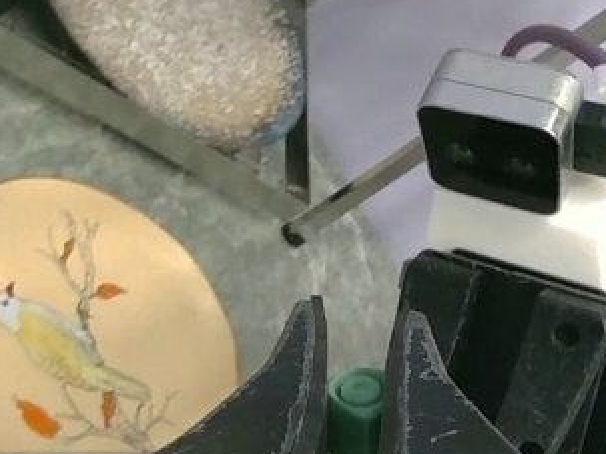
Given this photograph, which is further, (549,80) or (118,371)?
(118,371)

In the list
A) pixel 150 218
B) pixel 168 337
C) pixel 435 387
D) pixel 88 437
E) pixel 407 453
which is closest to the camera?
pixel 407 453

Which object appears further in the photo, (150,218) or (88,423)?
(150,218)

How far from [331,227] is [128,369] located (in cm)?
31.6

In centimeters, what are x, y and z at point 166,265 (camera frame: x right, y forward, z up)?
(-8.8, 52.9, -2.6)

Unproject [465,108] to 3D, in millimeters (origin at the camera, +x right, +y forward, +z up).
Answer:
(43, 204, 31)

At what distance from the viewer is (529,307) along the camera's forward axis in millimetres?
213

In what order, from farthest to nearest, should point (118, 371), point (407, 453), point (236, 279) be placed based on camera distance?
point (236, 279) > point (118, 371) > point (407, 453)

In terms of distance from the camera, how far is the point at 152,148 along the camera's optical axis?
588 mm

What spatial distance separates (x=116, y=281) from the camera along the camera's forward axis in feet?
1.649

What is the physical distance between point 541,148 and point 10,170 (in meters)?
0.385

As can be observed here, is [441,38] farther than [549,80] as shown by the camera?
Yes

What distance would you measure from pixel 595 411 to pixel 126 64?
1.481 feet

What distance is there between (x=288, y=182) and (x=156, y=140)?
0.422 feet

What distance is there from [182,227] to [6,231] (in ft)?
0.514

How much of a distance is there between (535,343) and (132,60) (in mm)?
454

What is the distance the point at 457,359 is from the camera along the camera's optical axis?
0.217 meters

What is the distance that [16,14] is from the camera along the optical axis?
0.535 m

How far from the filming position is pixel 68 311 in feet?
1.533

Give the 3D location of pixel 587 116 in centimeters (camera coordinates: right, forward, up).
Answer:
(7.6, 20.2, 3.0)

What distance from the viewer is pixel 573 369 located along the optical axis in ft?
0.647

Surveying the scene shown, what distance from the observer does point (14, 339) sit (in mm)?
432

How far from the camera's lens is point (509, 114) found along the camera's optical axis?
7.83 inches
